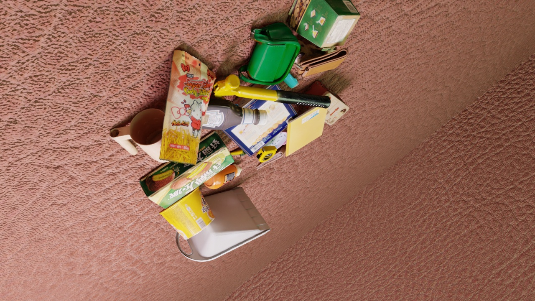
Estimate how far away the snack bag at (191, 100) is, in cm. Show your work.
Endpoints: (195, 57), (180, 163)
Real span ~ 21.1 cm
Apparent span = sqrt((195 - 180)**2 + (163 - 57)**2) = 107 px
Focal length ~ 380 px
Depth = focal length * real span / apparent span = 380 * 21.1 / 107 = 74.9 cm
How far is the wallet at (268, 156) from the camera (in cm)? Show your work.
Endpoints: (256, 167), (283, 153)
Real span ~ 10.1 cm
Apparent span = sqrt((283 - 256)**2 + (167 - 153)**2) = 30 px
Depth = focal length * real span / apparent span = 380 * 10.1 / 30 = 127.9 cm
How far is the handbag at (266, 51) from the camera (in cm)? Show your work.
Endpoints: (270, 24), (270, 85)
Real span ~ 13.4 cm
Apparent span = 85 - 24 = 61 px
Depth = focal length * real span / apparent span = 380 * 13.4 / 61 = 83.5 cm
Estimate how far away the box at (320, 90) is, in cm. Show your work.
Endpoints: (309, 87), (340, 117)
Real span ~ 13.6 cm
Apparent span = sqrt((340 - 309)**2 + (117 - 87)**2) = 43 px
Depth = focal length * real span / apparent span = 380 * 13.6 / 43 = 120.2 cm
